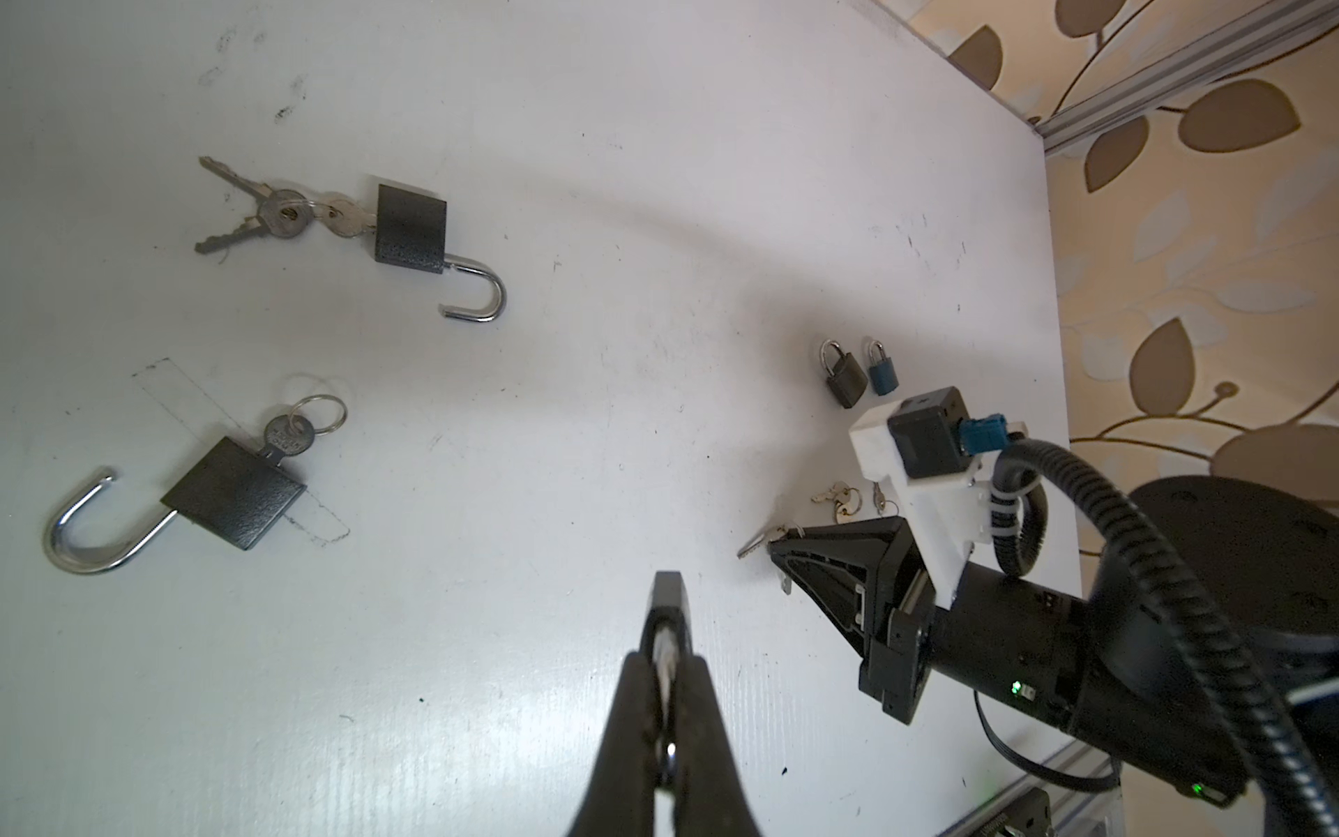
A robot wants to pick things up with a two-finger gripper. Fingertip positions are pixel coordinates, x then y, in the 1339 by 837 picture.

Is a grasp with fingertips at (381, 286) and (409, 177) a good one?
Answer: Yes

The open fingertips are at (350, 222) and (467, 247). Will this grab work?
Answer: Yes

